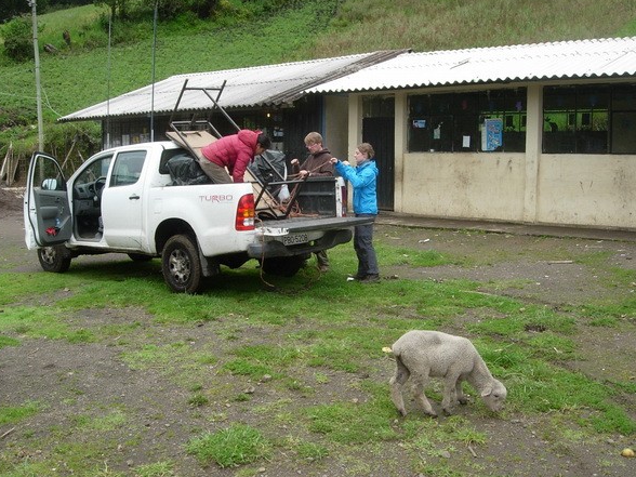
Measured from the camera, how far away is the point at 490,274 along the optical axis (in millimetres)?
10948

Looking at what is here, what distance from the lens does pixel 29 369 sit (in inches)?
267

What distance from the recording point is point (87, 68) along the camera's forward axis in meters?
41.7

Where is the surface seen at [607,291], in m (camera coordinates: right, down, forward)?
(3.57, 0.65, 9.60)

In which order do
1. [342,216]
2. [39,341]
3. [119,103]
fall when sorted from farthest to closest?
1. [119,103]
2. [342,216]
3. [39,341]

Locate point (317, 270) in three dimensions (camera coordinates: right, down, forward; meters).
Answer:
(-0.01, 0.46, 10.93)

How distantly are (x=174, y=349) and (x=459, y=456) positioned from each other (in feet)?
10.8

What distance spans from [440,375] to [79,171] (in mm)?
7390

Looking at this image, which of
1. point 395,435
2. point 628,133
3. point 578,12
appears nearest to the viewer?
point 395,435

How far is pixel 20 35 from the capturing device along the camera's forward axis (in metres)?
47.6

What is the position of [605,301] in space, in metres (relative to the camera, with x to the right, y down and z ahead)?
(3.31, 0.72, 8.98)

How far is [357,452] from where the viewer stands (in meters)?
4.89

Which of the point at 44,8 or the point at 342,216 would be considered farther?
the point at 44,8

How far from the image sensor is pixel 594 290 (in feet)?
31.8

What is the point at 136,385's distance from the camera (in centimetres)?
626

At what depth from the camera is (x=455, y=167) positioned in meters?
16.7

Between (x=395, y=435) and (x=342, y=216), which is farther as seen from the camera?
(x=342, y=216)

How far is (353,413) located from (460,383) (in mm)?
808

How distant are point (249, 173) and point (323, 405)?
4.92 meters

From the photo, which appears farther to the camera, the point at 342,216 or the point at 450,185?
the point at 450,185

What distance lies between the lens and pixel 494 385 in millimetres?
5428

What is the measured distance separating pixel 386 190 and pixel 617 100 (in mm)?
5615

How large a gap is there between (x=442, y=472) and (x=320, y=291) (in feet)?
16.8
